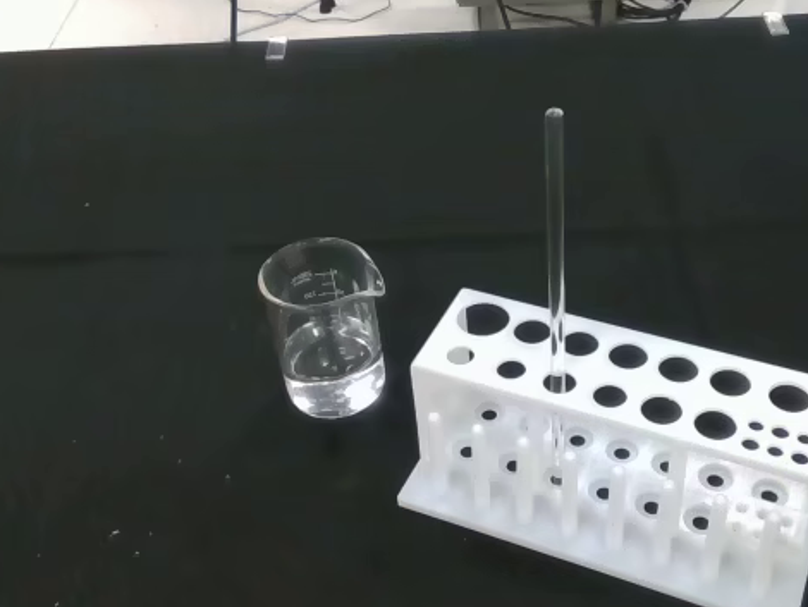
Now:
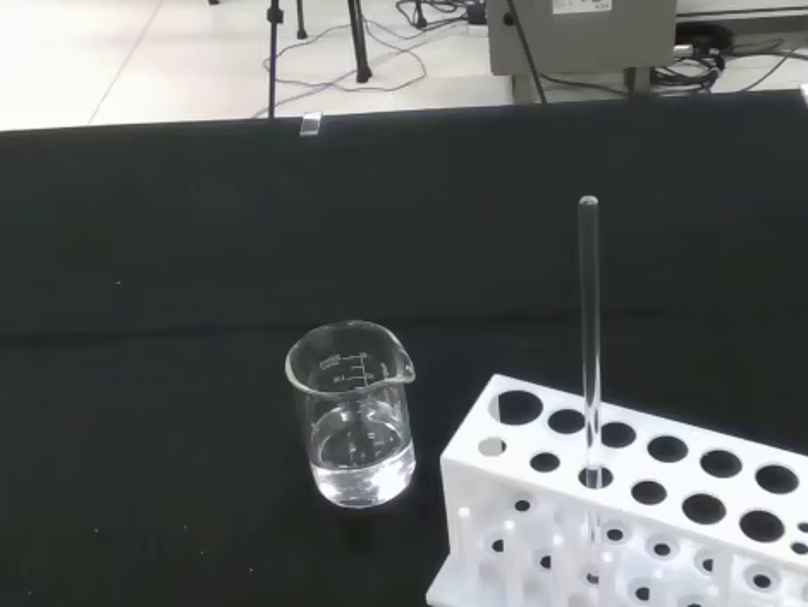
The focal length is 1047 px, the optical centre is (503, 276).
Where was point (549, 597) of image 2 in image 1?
[514, 497]
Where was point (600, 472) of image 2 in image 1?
[564, 378]
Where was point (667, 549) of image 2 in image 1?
[627, 453]
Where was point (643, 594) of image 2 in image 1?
[603, 493]
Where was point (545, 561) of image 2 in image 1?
[511, 465]
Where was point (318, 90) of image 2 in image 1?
[282, 20]
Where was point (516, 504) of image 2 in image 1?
[483, 414]
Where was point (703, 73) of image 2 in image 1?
[670, 6]
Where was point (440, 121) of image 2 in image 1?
[407, 46]
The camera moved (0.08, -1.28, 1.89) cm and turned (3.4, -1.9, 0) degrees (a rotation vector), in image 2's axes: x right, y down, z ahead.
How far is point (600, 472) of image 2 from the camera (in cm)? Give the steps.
Same point in image 1: (564, 378)
Lens distortion: small
With the camera's turn undone = (564, 378) rotated by (-3.4, 1.9, 0) degrees = (600, 442)
Parallax in y = 442 − 472 = -30 px
Pixels from centre = 442 − 276 = 166 px
Depth = (focal length × move down − pixels from centre × move ahead) ÷ parallax = (1047 × (-1.28) − 166 × 1.89) ÷ (-30) = (-1340.16 − 313.74) ÷ (-30) = -1653.9 ÷ (-30) = 55.1 cm
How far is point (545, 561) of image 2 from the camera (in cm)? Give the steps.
Same point in image 1: (511, 465)
Lens distortion: small
With the camera's turn undone = (511, 465) rotated by (-3.4, 1.9, 0) degrees = (546, 530)
Parallax in y = 530 − 561 = -31 px
Pixels from centre = 530 − 276 = 254 px
Depth = (focal length × move down − pixels from centre × move ahead) ÷ parallax = (1047 × (-1.28) − 254 × 1.89) ÷ (-31) = (-1340.16 − 480.06) ÷ (-31) = -1820.22 ÷ (-31) = 58.7 cm
